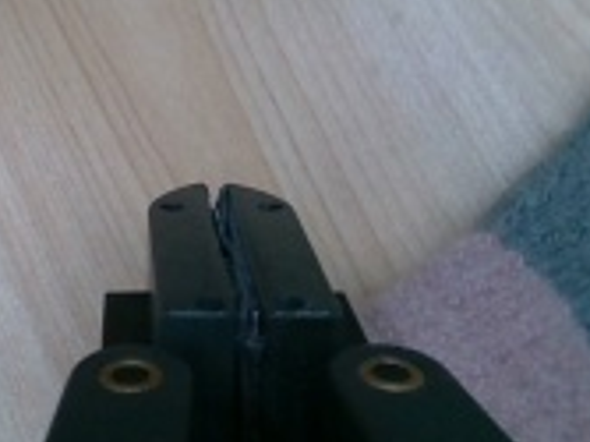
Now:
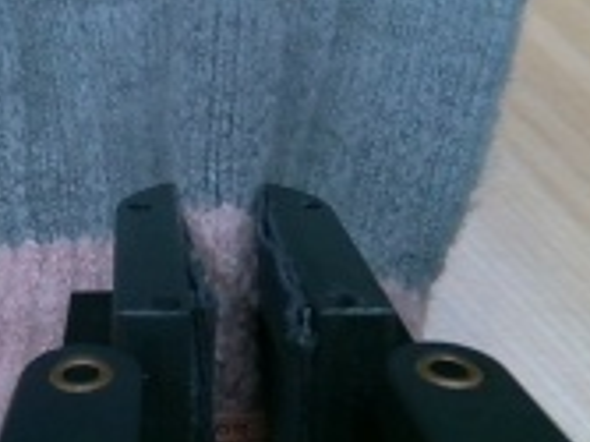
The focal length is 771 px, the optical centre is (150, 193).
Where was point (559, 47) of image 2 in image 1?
out of view
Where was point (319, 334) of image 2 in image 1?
on the gripper
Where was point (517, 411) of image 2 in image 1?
on the gripper
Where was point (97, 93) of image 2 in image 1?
out of view
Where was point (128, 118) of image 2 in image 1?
out of view
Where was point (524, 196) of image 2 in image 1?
out of view
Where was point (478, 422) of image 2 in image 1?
on the gripper
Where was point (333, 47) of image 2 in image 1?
out of view
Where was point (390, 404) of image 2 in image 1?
on the gripper
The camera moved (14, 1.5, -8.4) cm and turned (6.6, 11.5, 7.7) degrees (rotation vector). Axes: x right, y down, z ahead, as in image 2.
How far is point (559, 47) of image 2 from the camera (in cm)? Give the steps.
In image 1: out of view, so can't triangulate
Estimated depth ≈ 23.7 cm
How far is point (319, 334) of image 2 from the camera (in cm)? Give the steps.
In image 1: it moves with the camera, so can't triangulate
Estimated depth ≈ 7.5 cm
